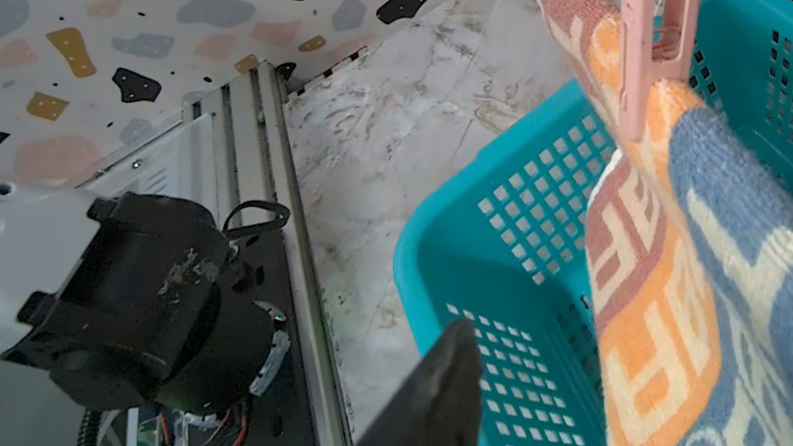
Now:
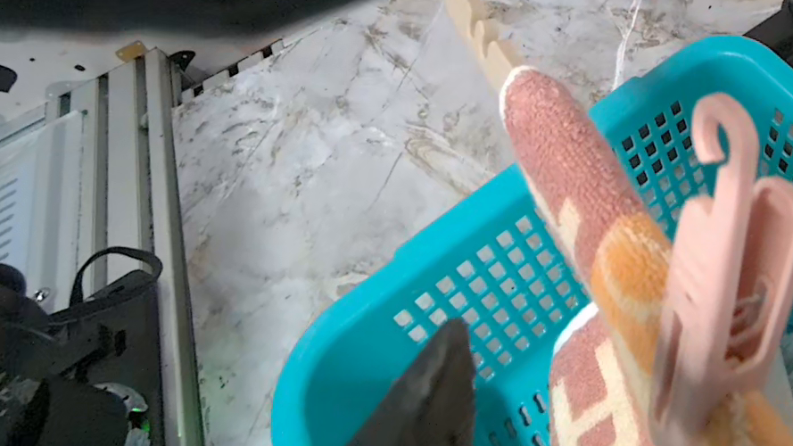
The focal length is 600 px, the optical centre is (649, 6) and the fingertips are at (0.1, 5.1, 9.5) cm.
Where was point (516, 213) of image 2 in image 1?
[568, 123]
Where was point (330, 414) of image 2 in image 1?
[439, 274]
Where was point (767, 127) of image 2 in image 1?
[772, 51]
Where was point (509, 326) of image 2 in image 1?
[568, 225]
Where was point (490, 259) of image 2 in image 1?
[549, 162]
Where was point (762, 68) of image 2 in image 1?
out of view
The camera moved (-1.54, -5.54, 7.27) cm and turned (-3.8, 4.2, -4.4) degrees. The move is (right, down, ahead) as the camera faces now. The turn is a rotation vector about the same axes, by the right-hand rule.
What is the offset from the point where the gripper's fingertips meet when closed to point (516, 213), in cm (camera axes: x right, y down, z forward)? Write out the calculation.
Same point in image 1: (568, 123)
Lens distortion: small
Without the rotation = (568, 123) rotated by (3.8, -4.2, 4.4) degrees = (517, 75)
Disparity in y = 75 - 213 = -138 px
Pixels from centre = 75 - 6 = 69 px
Depth = (focal length × move down - pixels from centre × move ahead) / disparity = (600 × (-5.54) - 69 × 7.27) / (-138) = (-3324 - 501.63) / (-138) = -3825.63 / (-138) = 27.7 cm
Right of the camera ≈ -6.1 cm
Down from the camera ≈ 8.9 cm
From the fingertips = (right, down, depth) - fingertips = (-6.1, 8.9, 27.7) - (0.1, 5.1, 9.5) = (-6.2, 3.8, 18.2) cm
Between the fingers? no
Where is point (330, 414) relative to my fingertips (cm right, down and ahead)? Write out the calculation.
Same point in image 1: (439, 274)
Lens distortion: small
Without the rotation = (439, 274) rotated by (3.8, -4.2, 4.4) degrees = (376, 216)
Disparity in y = 216 - 414 = -198 px
Pixels from centre = 216 - 6 = 210 px
Depth = (focal length × move down - pixels from centre × move ahead) / disparity = (600 × (-5.54) - 210 × 7.27) / (-198) = (-3324 - 1526.7) / (-198) = -4850.7 / (-198) = 24.5 cm
Right of the camera ≈ -13.0 cm
Down from the camera ≈ 15.5 cm
From the fingertips = (right, down, depth) - fingertips = (-13.0, 15.5, 24.5) - (0.1, 5.1, 9.5) = (-13.1, 10.4, 15.0) cm
Between the fingers? no
